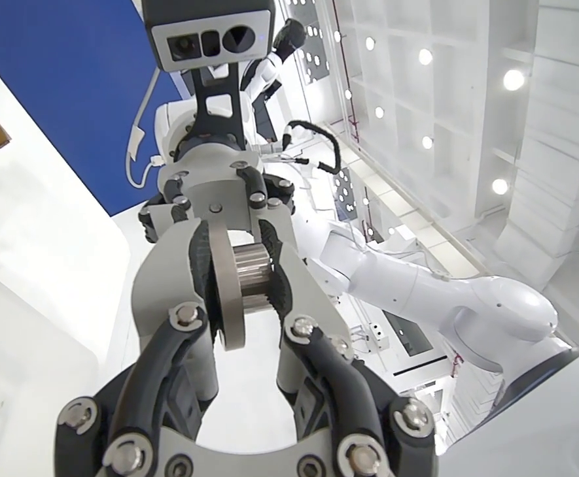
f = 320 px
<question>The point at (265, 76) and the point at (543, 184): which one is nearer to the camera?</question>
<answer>The point at (265, 76).</answer>
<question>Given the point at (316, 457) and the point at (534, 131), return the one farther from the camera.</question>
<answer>The point at (534, 131).</answer>
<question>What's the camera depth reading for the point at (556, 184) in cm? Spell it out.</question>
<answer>Four hundred forty-seven centimetres.</answer>
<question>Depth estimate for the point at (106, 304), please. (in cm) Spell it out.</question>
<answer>Forty-nine centimetres.</answer>
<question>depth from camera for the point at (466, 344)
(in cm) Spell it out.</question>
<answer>Fifty-one centimetres.</answer>
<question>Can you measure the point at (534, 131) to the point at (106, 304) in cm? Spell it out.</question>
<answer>Five hundred sixty-one centimetres.</answer>
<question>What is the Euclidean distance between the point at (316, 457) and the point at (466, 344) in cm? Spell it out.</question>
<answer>Fifty-three centimetres.</answer>
